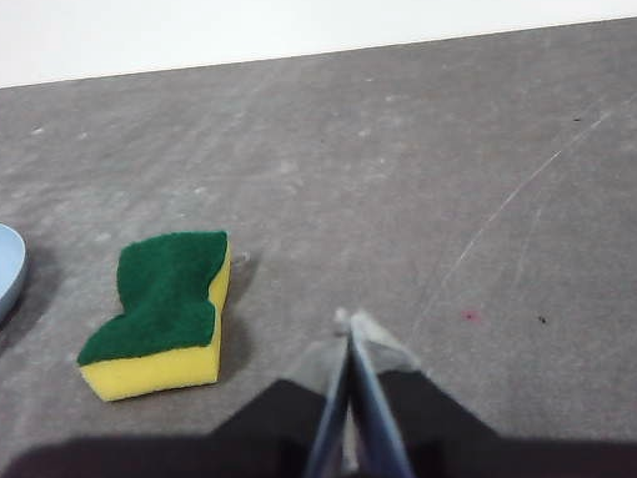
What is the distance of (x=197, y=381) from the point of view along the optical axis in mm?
288

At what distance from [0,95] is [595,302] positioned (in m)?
0.889

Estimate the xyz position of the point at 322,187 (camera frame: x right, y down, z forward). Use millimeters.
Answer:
(4, -41, 452)

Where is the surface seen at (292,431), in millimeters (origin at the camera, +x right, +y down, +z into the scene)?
(-4, 27, 81)

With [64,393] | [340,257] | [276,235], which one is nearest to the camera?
[64,393]

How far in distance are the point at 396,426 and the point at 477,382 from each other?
0.198 meters

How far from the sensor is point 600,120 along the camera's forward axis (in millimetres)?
458

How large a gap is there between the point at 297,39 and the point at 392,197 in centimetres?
44.0

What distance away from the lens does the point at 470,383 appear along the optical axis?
266 mm

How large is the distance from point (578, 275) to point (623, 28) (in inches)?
18.75

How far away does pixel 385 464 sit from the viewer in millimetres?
89

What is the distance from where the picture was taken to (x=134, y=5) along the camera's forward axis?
789mm

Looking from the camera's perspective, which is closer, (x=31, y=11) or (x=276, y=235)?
(x=276, y=235)

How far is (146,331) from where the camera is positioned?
28.8 cm

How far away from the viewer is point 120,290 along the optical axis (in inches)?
13.26

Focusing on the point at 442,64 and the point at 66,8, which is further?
the point at 66,8

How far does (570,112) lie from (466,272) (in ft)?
0.781

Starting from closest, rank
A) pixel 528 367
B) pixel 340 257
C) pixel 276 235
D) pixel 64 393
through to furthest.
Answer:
pixel 528 367 → pixel 64 393 → pixel 340 257 → pixel 276 235

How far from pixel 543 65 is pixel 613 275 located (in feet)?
1.178

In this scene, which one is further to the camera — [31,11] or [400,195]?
[31,11]

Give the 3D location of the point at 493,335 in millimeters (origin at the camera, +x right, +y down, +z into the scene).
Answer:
(90, 50, 288)

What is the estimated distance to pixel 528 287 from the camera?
1.022 ft

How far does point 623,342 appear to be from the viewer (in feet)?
0.877
